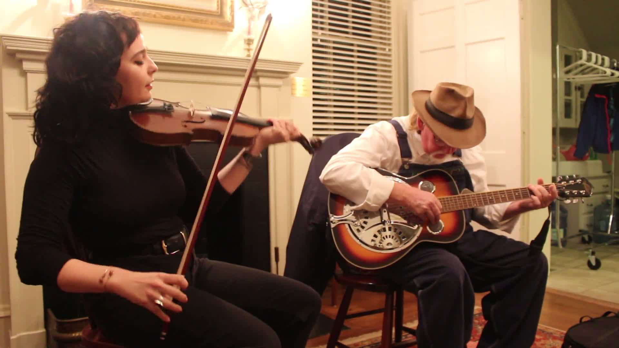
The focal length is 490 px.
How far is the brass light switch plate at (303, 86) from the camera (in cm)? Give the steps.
Edge pixels: (291, 87), (312, 87)
Physical size: about 12.9 cm
Size in the image = 312 - 291 = 21 px
Distance from the camera = focal length * physical size / size in the image = 490 * 12.9 / 21 = 301.0 cm
